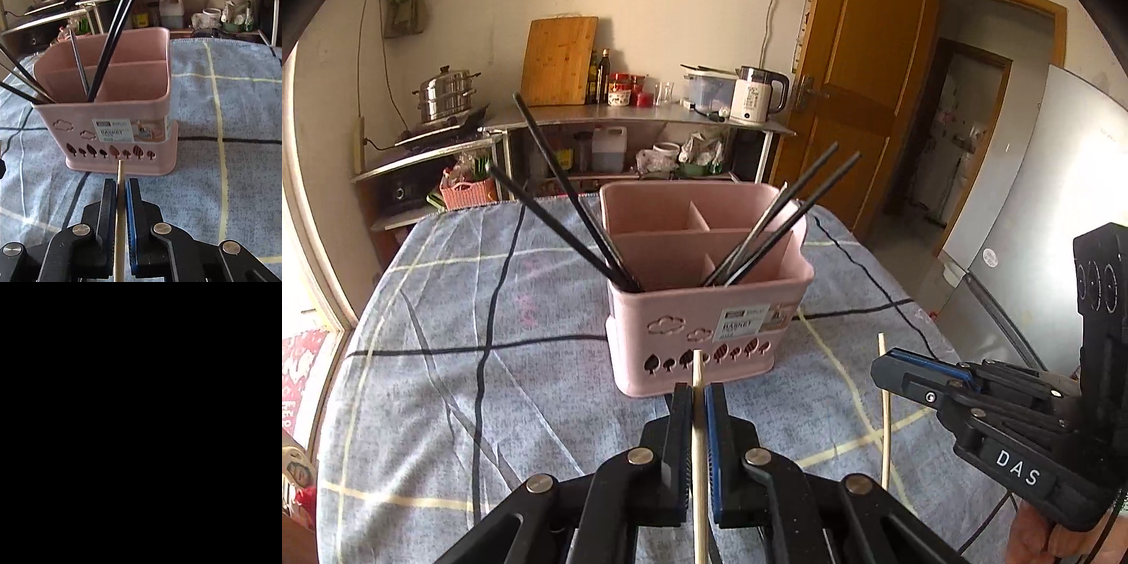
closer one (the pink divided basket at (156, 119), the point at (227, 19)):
The pink divided basket at (156, 119)
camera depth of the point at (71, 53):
26cm
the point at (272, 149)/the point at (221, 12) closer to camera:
The point at (272, 149)
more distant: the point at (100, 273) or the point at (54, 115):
The point at (54, 115)
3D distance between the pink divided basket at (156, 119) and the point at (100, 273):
15cm
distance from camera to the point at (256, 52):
42cm
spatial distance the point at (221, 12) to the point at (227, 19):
7cm
